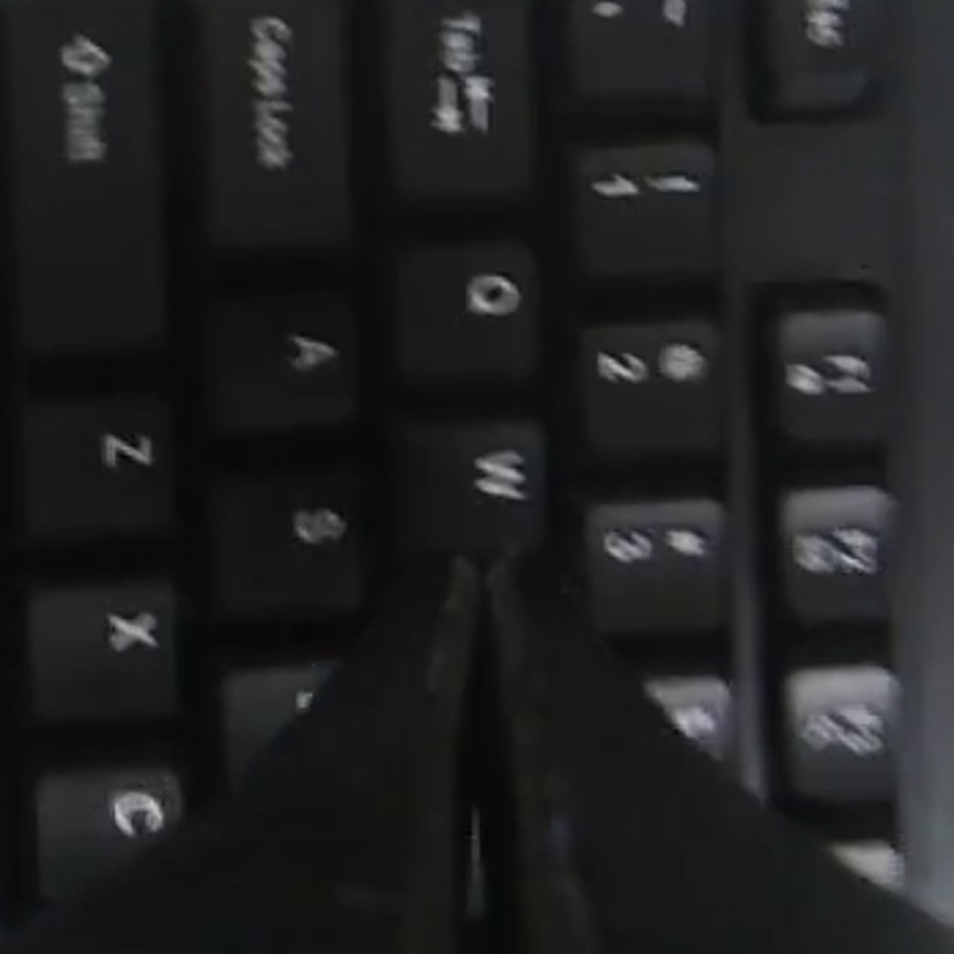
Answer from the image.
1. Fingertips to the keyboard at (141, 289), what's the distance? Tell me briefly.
The keyboard at (141, 289) lies roughly 55 mm from the fingertips.
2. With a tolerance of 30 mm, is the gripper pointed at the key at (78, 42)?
No.
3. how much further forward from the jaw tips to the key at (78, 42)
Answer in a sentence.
The key at (78, 42) lies ahead of the gripper tips, along the gripper axis, by 40 mm.
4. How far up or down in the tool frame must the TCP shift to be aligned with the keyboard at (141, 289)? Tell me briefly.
It's 31 mm up in the gripper's frame.
